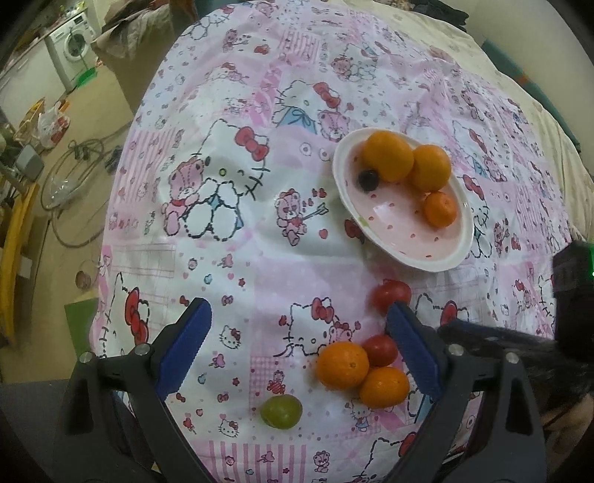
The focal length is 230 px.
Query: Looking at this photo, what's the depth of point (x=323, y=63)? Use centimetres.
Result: 34.0
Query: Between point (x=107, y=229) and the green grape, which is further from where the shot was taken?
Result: point (x=107, y=229)
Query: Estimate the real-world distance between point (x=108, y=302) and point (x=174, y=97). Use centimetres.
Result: 28.7
